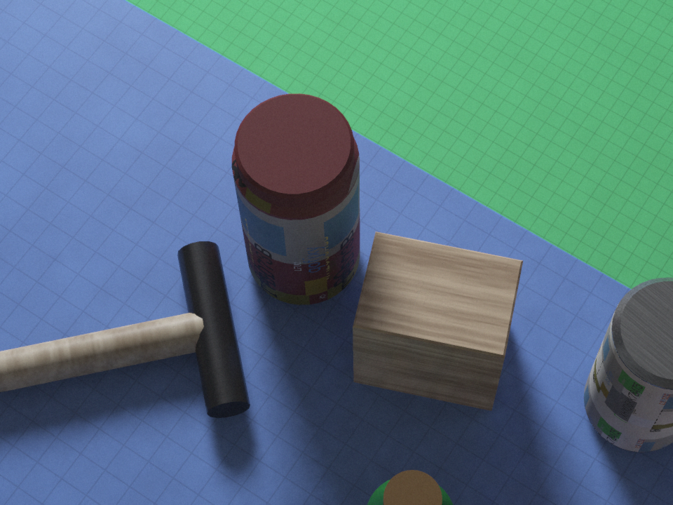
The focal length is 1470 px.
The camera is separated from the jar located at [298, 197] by 0.809 m.
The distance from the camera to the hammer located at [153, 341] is 0.910 m.
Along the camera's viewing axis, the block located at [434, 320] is 0.837 m out.
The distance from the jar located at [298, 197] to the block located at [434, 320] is 0.106 m.
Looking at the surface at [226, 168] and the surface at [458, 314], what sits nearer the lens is the surface at [458, 314].
